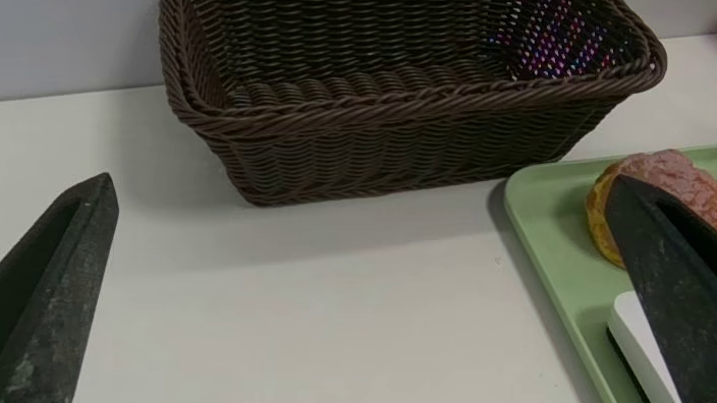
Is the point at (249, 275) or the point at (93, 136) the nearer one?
The point at (249, 275)
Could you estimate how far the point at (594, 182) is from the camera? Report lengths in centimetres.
46.0 cm
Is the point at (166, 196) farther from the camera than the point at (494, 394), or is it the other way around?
The point at (166, 196)
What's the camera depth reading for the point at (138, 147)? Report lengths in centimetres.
47.7 cm
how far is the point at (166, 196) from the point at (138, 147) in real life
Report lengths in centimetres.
6.2 cm
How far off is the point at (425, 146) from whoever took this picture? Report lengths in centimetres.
41.0 cm
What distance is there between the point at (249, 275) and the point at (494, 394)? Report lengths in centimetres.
15.5 cm
